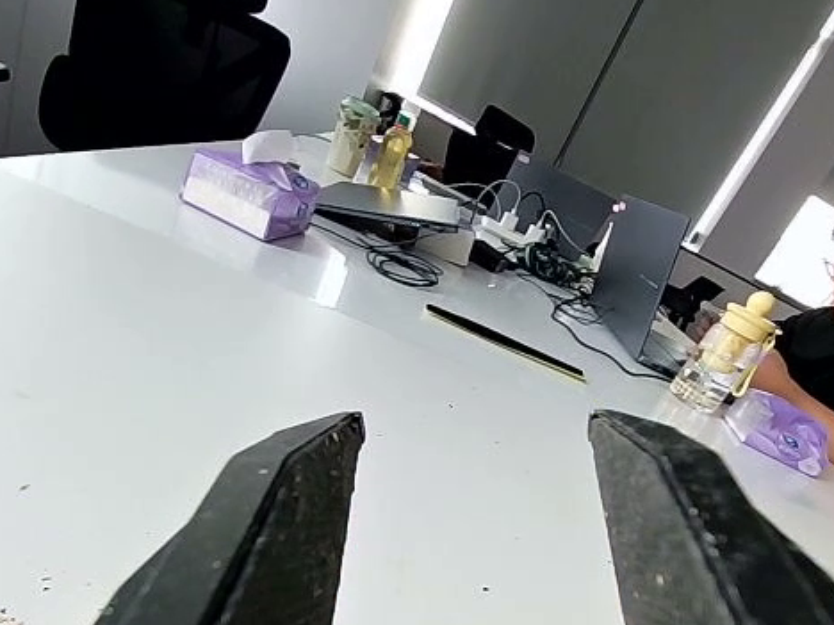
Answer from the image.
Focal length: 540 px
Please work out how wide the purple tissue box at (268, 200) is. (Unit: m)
0.068
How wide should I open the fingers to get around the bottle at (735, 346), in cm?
8.6
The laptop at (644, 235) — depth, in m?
0.938
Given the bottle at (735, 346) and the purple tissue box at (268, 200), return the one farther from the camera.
bottle
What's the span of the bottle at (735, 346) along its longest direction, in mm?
186
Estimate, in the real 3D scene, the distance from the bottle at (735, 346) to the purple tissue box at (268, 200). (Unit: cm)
63.4
